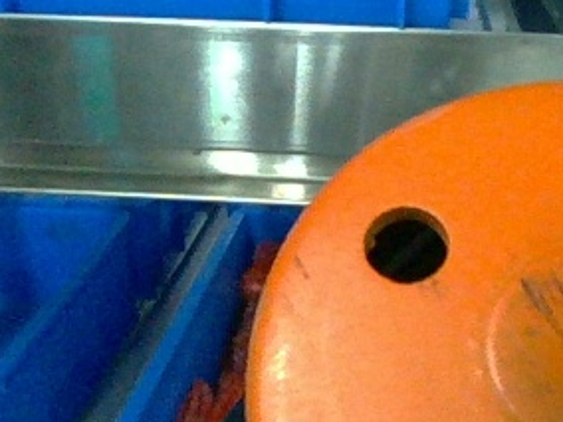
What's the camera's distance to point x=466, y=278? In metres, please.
around 0.073 m
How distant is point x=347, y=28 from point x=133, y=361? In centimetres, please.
around 76.0 cm
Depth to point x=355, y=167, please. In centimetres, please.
around 8.3 cm
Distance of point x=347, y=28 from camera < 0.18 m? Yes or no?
no
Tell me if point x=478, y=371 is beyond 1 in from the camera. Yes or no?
yes
